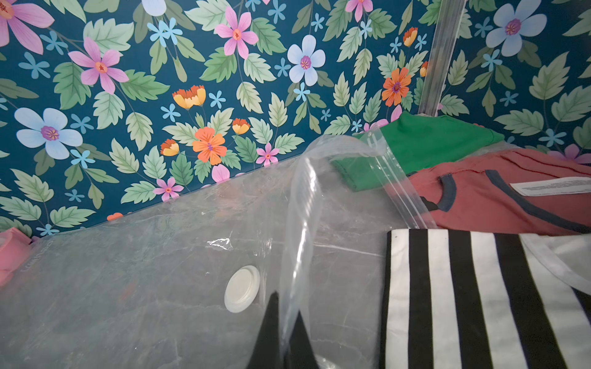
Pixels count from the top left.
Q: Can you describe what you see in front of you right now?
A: A large clear plastic bag with a round white valve cap is spread out in front of a dark blue wall covered in a colourful flower and leaf pattern. On the right there are folded fabric items, one of them striped, and a small pink object sits at the far left edge. Dark gripper fingers reach in from the bottom of the view.
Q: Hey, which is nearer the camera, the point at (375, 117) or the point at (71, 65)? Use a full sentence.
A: Between the point at (375, 117) and the point at (71, 65), the one more in the foreground is the point at (71, 65).
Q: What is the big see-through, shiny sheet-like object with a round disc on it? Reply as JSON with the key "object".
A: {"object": "clear plastic vacuum storage bag"}
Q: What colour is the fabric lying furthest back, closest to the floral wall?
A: It is green.
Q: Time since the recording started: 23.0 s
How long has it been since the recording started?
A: 23.0 seconds
